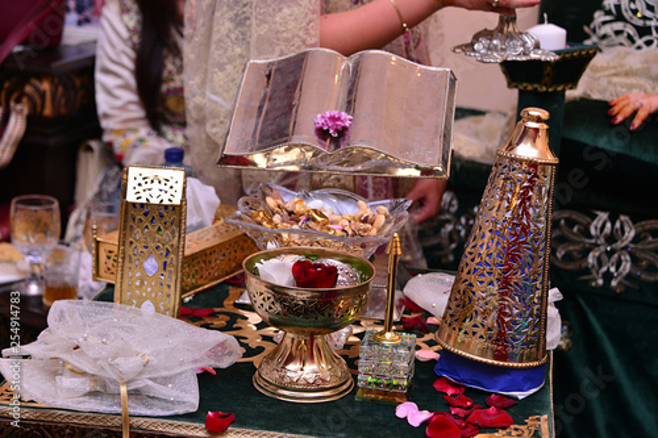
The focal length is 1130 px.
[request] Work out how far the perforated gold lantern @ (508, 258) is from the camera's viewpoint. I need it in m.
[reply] 1.344 meters.
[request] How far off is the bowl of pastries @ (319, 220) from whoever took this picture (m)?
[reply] 1.499 meters or so.
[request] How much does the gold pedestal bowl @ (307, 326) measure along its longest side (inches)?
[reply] 7.3 inches.
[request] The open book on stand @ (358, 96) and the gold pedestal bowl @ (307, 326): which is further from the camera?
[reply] the open book on stand
